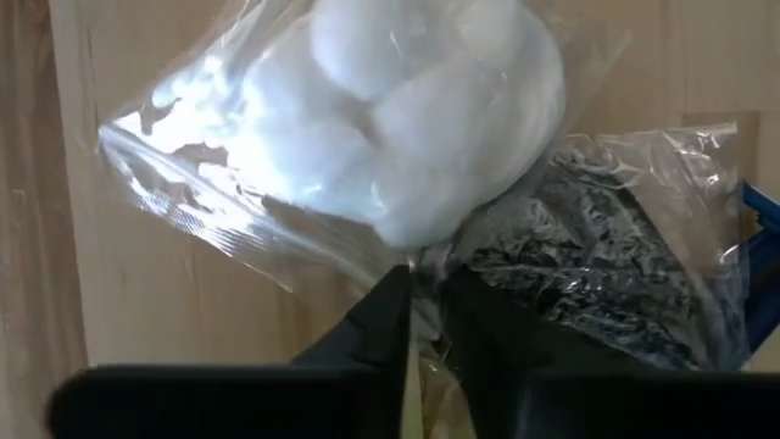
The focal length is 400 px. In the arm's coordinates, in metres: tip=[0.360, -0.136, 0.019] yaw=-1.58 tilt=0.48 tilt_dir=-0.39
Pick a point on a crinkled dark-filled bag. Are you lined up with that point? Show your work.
Crinkled dark-filled bag: pixel (599, 264)
Going straight down, the gripper lands at: (428, 291)
Offset right in the image ≈ 0.048 m
Offset up in the image ≈ 0.007 m
Image right, in the arm's axes = (cos(yaw), sin(yaw)) = (cos(-1.58), sin(-1.58)) = (-0.009, -1.000)
Image up, in the arm's axes = (-sin(yaw), cos(yaw)) = (1.000, -0.009)
Move = offset right × image right + offset up × image up = 0.048 × (-0.009, -1.000) + 0.007 × (1.000, -0.009) = (0.007, -0.048) m
Target = tip + move = (0.360, -0.136) + (0.007, -0.048) = (0.367, -0.184) m
Distance to move = √(0.007² + (-0.048)²) = 0.049 m
Lined up (within 0.02 m)? 0.049 ≥ 0.02, so no
